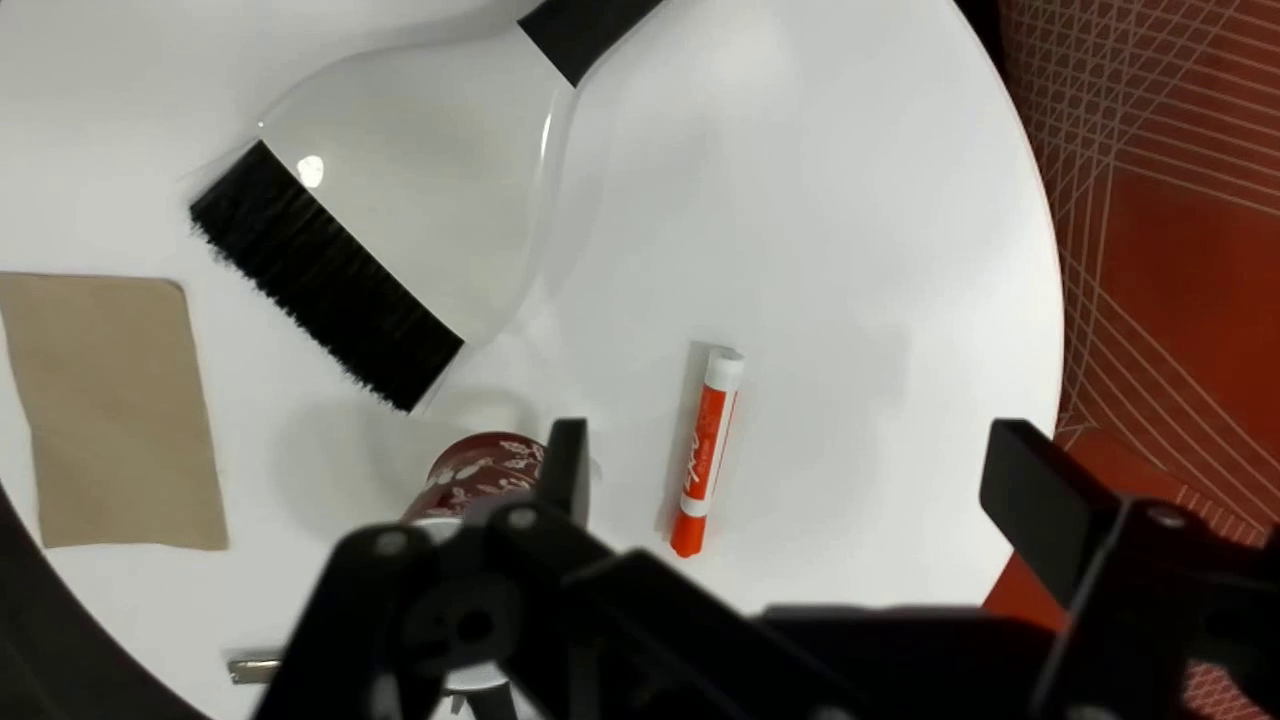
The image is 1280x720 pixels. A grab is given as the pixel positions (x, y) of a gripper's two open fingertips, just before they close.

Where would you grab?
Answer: [[670, 447], [738, 459]]

